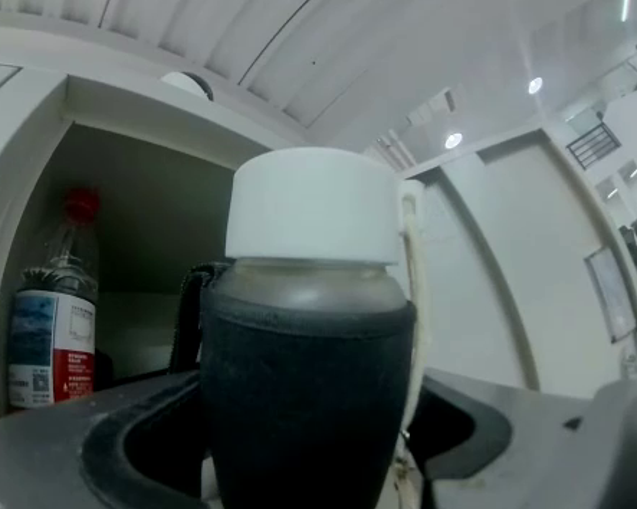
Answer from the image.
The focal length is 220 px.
Tell me how far into the scene the cup seen at <308, 354> sits, measured from the camera. [inches] -> about 2.8 in
How far do you reckon the point at <387, 331> is from the cup seen at <308, 354>? [inches] -> about 1.3 in
what is distance of the point at <413, 99> to the camera
[inches] -> about 36.0 in
How far back from the lens is the point at <258, 437>? [inches] -> about 2.7 in
How far back from the lens is the point at <351, 252>? [inches] -> about 3.4 in
